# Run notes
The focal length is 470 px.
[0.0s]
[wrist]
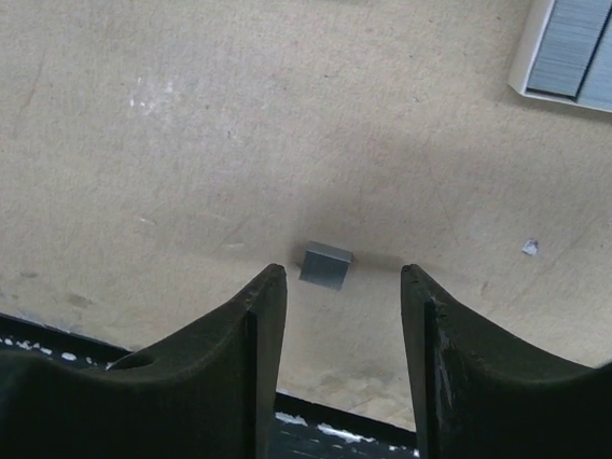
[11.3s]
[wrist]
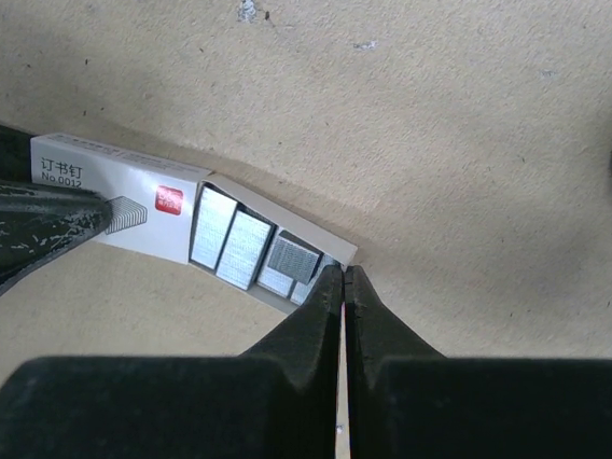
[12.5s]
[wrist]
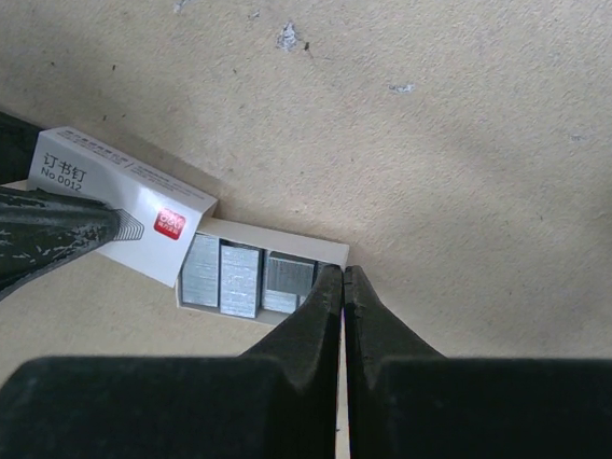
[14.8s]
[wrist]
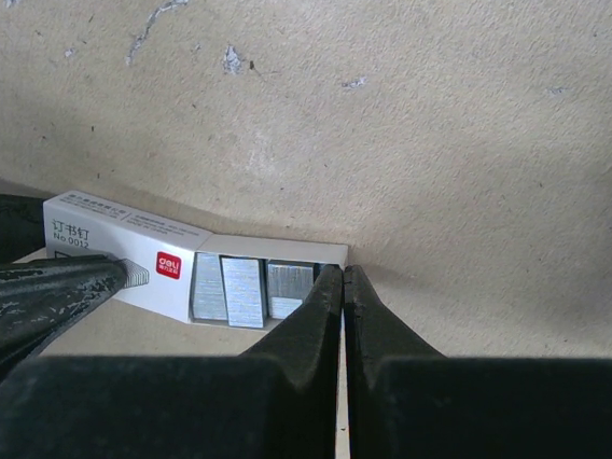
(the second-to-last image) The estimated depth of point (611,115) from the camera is 13.0 cm.
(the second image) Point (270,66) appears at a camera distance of 14.6 cm.
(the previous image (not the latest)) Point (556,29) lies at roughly 12.4 cm from the camera.
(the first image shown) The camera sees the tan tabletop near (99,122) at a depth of 14.6 cm.
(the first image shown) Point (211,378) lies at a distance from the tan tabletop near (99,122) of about 10.5 cm.
